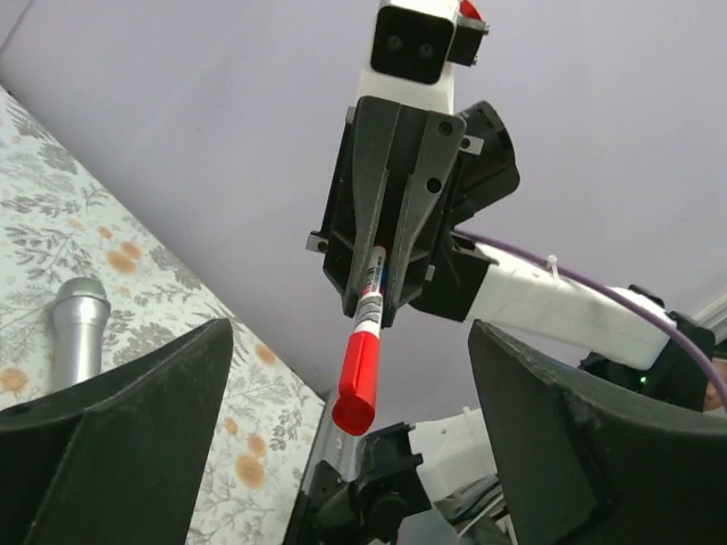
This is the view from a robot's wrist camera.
> Suppose a hand presses on the camera-view right side of the silver microphone and shoves it sideways; will the silver microphone go away from the gripper or toward the gripper?
Away from the gripper.
> As the wrist camera sees it, which direction, left or right, brings the gripper toward contact with the silver microphone?
Left.
